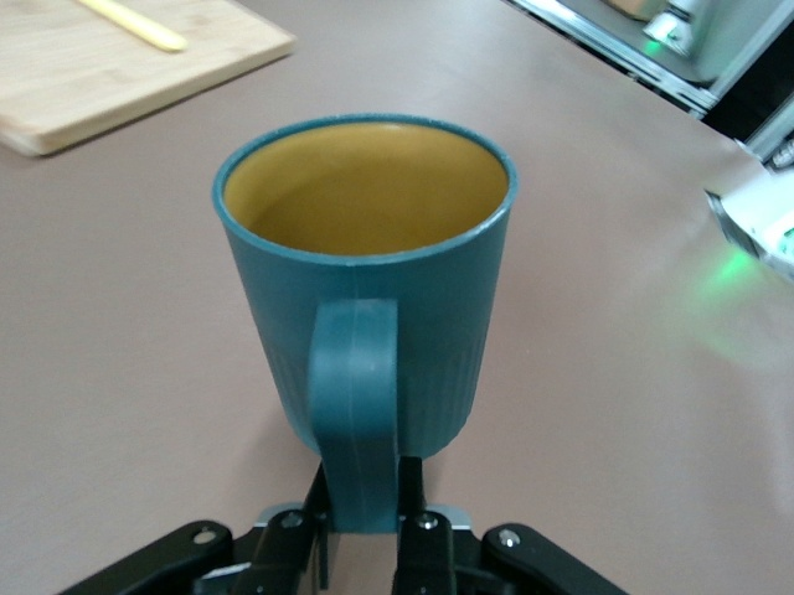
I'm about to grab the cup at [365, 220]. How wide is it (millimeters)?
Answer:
My estimate is 68 millimeters.
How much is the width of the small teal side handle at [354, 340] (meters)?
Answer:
That'd be about 0.018 meters.
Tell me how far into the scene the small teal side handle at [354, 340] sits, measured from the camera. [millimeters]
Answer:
101 millimeters from the camera.
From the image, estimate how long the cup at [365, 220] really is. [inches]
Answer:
4.5 inches.
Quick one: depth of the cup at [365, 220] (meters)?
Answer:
That's 0.171 meters.
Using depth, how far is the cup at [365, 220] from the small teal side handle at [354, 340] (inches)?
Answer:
3.1 inches
